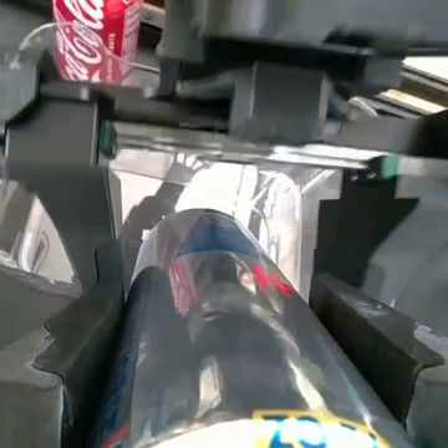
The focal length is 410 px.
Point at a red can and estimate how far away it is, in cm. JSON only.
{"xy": [98, 23], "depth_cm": 27.4}
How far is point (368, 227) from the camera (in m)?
0.133
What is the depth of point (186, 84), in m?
0.110
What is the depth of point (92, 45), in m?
0.287
